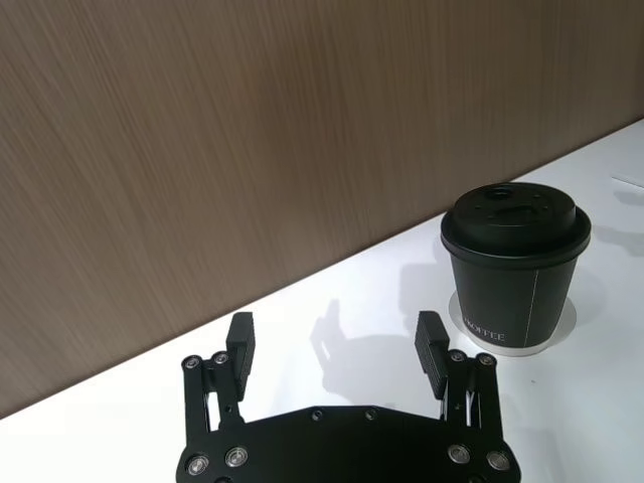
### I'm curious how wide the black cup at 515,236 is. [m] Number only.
0.086

